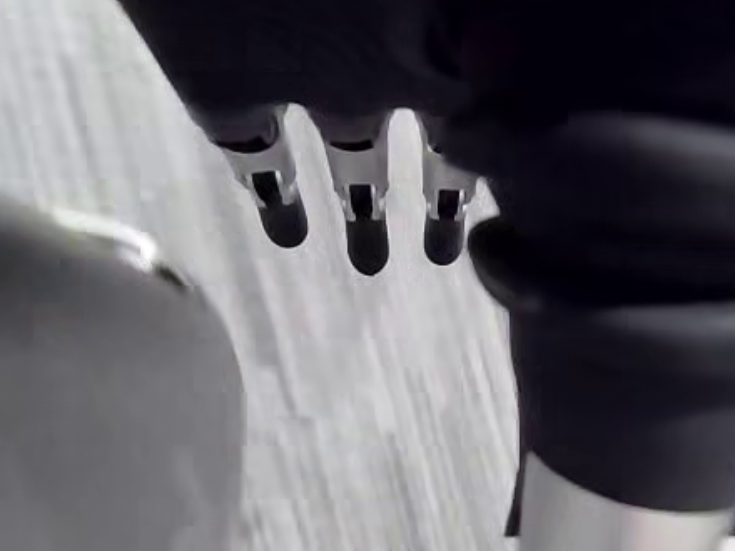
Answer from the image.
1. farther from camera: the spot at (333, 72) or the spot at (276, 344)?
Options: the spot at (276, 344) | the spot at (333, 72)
the spot at (276, 344)
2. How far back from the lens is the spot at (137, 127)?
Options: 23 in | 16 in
23 in
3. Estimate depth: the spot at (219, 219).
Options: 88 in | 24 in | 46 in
24 in
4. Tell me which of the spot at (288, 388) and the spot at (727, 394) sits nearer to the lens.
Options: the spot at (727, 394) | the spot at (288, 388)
the spot at (727, 394)
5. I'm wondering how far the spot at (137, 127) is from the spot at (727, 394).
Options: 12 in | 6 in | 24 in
24 in
